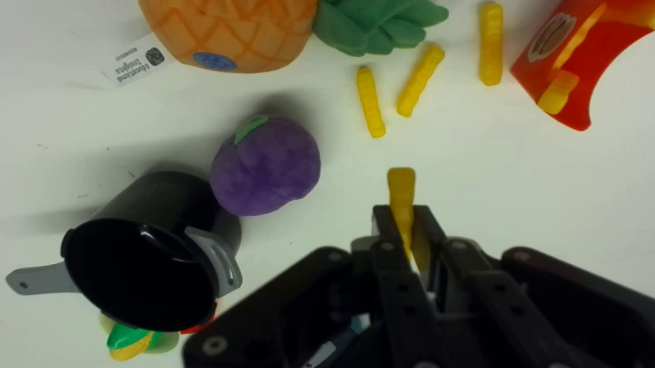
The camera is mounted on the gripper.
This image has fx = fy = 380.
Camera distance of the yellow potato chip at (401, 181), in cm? Approximately 17.3 centimeters
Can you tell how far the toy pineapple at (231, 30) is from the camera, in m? Approximately 0.192 meters
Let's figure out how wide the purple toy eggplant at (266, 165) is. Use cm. Approximately 8.2 centimeters
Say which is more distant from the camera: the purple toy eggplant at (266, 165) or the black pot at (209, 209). The black pot
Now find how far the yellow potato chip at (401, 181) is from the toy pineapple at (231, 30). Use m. Approximately 0.116 meters
